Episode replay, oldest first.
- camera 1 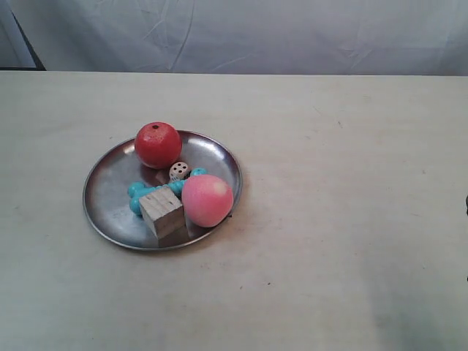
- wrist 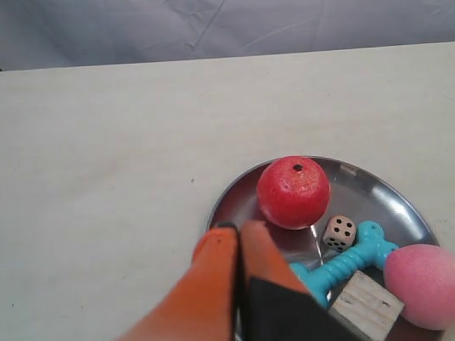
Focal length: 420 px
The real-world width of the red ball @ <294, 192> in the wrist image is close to 3 in.
